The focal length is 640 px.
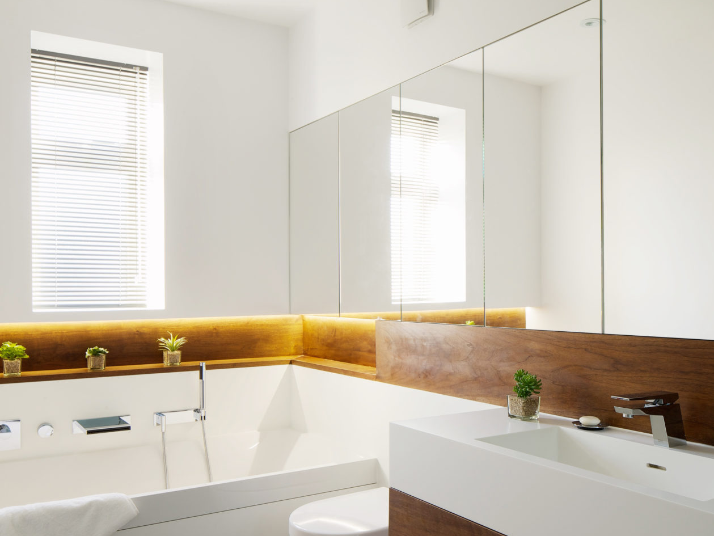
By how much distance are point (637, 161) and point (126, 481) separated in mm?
2530

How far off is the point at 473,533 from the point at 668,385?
23.6 inches

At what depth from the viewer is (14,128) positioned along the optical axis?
9.95 ft

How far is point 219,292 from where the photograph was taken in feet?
11.3

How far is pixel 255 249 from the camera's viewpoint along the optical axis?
3.55 metres

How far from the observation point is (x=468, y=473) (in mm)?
1467

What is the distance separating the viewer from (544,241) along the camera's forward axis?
194cm

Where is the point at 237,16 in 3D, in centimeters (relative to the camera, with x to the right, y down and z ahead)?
(-63, -134, 352)

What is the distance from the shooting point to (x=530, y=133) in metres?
2.00

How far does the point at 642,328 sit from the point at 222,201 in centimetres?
241

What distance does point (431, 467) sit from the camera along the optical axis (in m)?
1.60

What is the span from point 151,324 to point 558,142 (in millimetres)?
2338

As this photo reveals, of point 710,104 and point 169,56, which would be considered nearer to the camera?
point 710,104

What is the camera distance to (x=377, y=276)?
281cm

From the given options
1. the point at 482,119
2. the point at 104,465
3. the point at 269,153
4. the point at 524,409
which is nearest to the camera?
the point at 524,409

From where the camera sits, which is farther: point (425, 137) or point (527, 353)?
point (425, 137)

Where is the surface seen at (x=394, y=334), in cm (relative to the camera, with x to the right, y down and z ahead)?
(16, 27, 261)

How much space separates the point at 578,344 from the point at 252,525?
4.57 ft

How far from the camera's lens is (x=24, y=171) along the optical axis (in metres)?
3.05

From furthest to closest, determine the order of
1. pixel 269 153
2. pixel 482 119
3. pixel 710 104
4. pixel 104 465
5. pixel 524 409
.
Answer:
pixel 269 153, pixel 104 465, pixel 482 119, pixel 524 409, pixel 710 104

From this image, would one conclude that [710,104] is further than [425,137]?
No

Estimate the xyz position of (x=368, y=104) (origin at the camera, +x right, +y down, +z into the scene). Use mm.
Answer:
(53, -723, 2884)

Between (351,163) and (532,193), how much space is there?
1.22m
